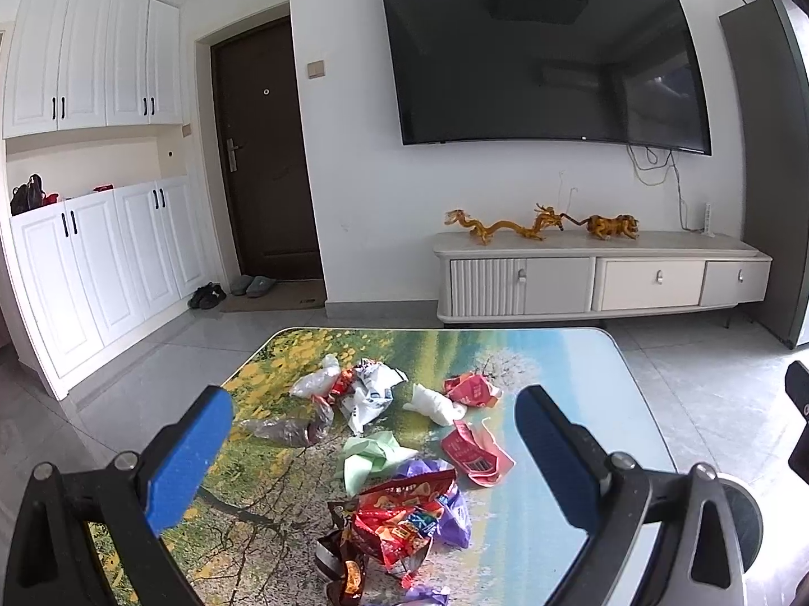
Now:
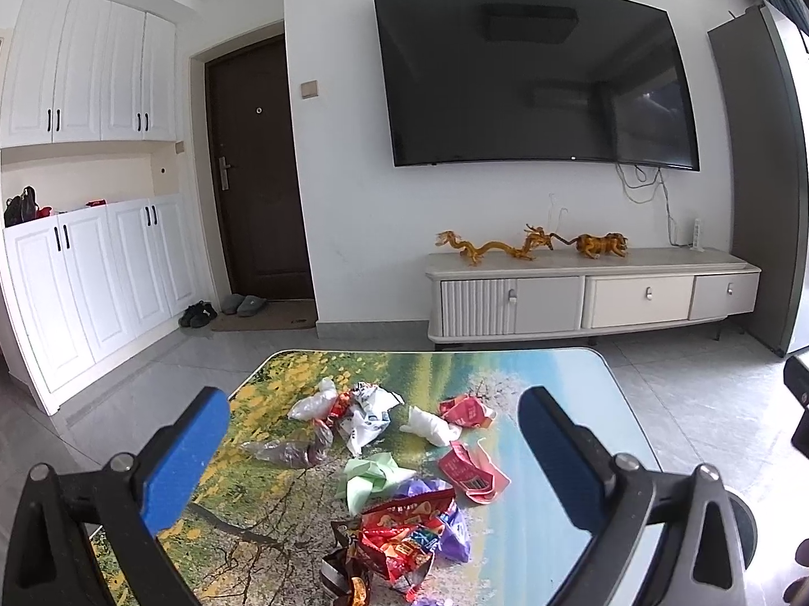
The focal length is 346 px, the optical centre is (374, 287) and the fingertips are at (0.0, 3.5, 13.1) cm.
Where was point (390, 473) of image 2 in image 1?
[390, 452]
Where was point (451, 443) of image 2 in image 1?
[455, 422]
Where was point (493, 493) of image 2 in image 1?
[496, 475]
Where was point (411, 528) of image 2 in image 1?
[408, 510]
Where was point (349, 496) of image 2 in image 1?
[347, 476]
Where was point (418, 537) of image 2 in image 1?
[416, 520]
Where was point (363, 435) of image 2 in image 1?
[365, 413]
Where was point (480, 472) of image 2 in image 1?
[484, 453]
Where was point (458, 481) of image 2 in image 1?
[460, 462]
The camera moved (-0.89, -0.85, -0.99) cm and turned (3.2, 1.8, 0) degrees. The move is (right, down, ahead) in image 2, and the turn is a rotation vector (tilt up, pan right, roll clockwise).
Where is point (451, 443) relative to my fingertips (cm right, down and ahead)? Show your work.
Same point in image 1: (455, 422)
Lens distortion: too large to triangulate
Depth ≈ 31.7 cm
Right of the camera ≈ 7.7 cm
Down from the camera ≈ 15.7 cm
Offset = (right, down, depth) − fingertips = (7.7, 15.7, 31.7) − (0.0, 3.5, 13.1) = (7.7, 12.2, 18.6) cm
Between the fingers? no
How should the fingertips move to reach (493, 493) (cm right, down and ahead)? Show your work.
Same point in image 1: (496, 475)
Lens distortion: too large to triangulate
Depth ≈ 26.7 cm
Right of the camera ≈ 11.1 cm
Down from the camera ≈ 19.2 cm
Offset = (right, down, depth) − fingertips = (11.1, 19.2, 26.7) − (0.0, 3.5, 13.1) = (11.1, 15.7, 13.6) cm
Between the fingers? no
